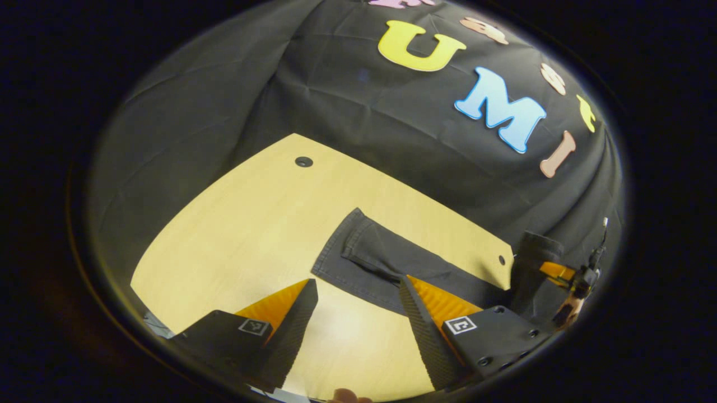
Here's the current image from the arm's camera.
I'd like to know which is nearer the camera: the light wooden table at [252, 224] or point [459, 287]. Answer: The light wooden table at [252, 224]
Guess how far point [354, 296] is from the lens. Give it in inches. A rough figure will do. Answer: Approx. 12 inches
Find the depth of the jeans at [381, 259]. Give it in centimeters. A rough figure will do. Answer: Approx. 34 centimeters
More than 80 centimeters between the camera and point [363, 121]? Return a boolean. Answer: False
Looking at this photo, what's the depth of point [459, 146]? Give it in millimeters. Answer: Approx. 584 millimeters
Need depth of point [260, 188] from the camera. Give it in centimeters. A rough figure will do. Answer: Approx. 39 centimeters
